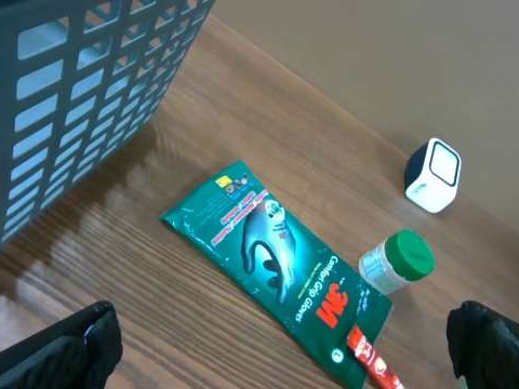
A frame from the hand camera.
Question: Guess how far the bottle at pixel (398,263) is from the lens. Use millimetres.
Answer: Around 444 mm

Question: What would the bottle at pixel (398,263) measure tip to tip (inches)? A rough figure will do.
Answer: Around 4 in

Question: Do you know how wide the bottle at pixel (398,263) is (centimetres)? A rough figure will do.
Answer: Around 6 cm

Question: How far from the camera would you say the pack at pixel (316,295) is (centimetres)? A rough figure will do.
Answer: Around 42 cm

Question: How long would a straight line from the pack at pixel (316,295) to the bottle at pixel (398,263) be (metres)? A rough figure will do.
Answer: Around 0.11 m

